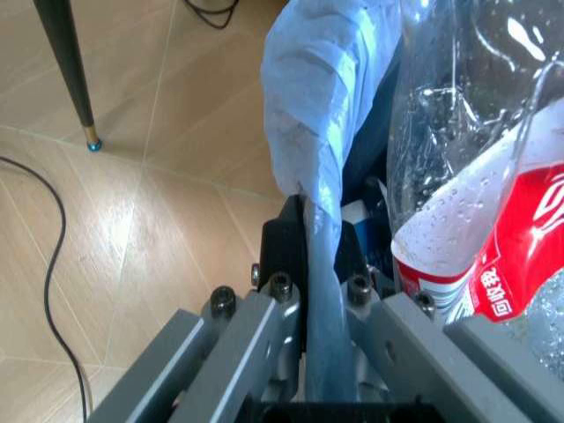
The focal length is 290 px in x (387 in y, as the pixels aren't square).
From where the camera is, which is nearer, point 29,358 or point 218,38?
point 29,358

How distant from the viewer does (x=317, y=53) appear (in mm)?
125

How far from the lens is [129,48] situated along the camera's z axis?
787mm

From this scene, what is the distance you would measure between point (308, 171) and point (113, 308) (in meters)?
0.751

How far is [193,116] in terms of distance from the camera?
82.0cm

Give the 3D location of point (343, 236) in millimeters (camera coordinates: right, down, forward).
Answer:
(24, 7, 118)

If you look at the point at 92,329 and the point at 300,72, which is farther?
the point at 92,329

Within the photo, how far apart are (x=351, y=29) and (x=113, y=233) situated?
75.6 centimetres

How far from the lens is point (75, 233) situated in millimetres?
695

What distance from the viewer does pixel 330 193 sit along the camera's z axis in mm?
114

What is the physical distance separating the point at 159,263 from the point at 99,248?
14.5 centimetres

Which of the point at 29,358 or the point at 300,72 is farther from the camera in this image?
the point at 29,358

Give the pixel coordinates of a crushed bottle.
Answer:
(493, 221)

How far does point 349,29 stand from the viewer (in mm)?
128

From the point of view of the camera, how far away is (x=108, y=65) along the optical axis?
0.765m

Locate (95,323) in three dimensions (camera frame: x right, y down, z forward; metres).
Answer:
(-0.455, 0.198, 0.692)

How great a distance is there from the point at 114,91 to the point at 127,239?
0.301m

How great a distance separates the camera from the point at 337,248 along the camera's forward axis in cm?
11.2
